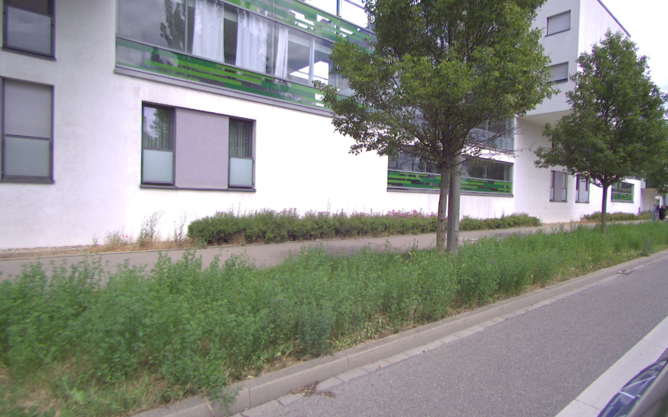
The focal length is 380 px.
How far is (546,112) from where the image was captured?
2370cm

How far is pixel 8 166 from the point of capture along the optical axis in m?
8.57

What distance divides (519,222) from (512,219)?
1.03 metres

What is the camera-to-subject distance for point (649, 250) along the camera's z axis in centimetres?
1175

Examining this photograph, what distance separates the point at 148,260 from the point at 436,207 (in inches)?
572

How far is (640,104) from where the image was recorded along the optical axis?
1405cm

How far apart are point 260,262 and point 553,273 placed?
570cm

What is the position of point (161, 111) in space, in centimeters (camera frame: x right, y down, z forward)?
(-509, -275, 1107)

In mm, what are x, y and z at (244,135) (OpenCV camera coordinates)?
(-3046, -2374, 12777)

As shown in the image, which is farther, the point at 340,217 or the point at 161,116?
the point at 340,217

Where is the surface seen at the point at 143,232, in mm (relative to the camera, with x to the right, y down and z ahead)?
(-4951, 609, 9754)

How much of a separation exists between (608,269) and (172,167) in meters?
11.4

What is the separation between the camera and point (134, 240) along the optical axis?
1029 centimetres

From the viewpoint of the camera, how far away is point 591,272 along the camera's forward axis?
8.26 metres

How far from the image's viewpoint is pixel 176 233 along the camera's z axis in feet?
33.0

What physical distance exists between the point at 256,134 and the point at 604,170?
513 inches

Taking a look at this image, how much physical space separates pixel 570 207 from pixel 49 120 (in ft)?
113

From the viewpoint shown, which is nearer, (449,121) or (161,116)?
(449,121)

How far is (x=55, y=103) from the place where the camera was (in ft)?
29.6

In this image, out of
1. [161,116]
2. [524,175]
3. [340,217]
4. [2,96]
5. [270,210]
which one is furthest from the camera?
[524,175]

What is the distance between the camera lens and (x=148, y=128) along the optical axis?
35.4ft

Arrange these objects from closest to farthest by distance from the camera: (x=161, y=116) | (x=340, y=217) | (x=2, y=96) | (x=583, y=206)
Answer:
(x=2, y=96) < (x=161, y=116) < (x=340, y=217) < (x=583, y=206)
